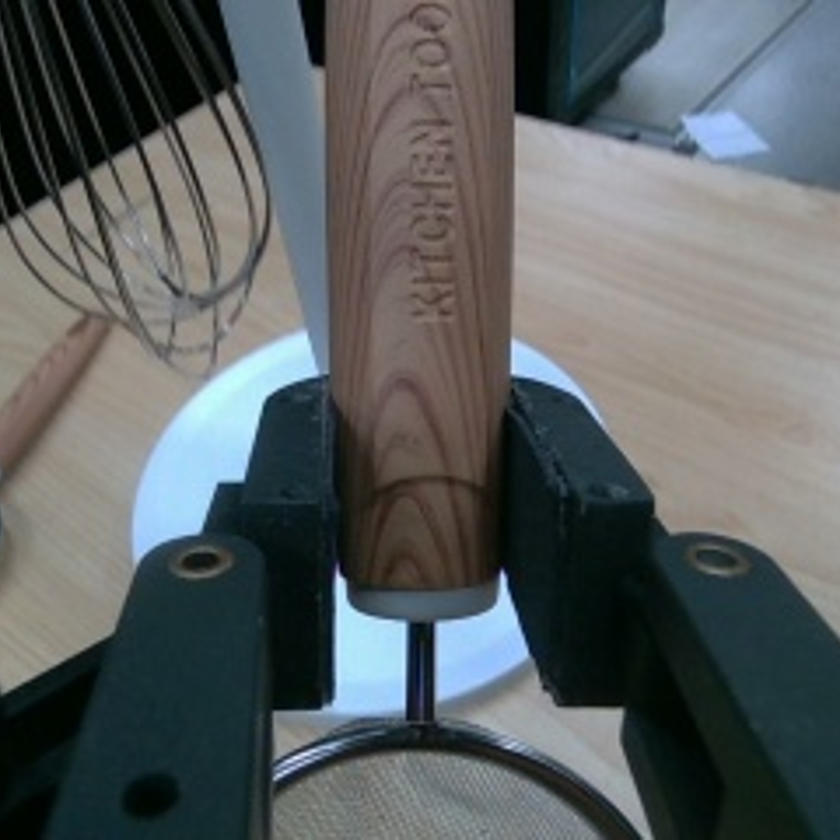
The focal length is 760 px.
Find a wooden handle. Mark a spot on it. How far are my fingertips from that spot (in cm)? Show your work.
Where the fingertips would meet: at (432, 464), depth ≈ 11.2 cm
Wooden handle: at (418, 54), depth ≈ 8.9 cm
Forward = object depth − fingertip depth = 8.9 − 11.2 = -2.3 cm
Right of the fingertips ≈ -0.3 cm
Down from the fingertips ≈ -4.9 cm
Distance = √(forward² + right² + down²) = √((-2.3)² + (-0.3)² + (-4.9)²) = 5.4 cm
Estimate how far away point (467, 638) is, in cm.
27.5
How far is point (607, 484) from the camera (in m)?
0.08
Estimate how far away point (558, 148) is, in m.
0.50
